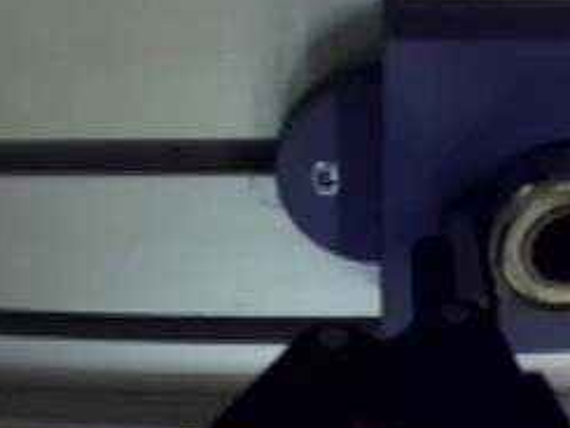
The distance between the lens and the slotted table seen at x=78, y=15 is 19 cm.
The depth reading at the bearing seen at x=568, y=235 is 17 cm.
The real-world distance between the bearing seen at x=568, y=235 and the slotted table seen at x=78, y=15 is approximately 11 cm.
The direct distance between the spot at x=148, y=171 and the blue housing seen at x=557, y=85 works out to 10 cm.
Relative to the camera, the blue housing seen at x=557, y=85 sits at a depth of 16 cm.
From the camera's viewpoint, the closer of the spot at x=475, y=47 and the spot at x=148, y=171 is the spot at x=475, y=47.
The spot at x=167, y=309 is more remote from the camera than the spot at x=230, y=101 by 3 cm.
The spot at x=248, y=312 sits 22 cm from the camera.
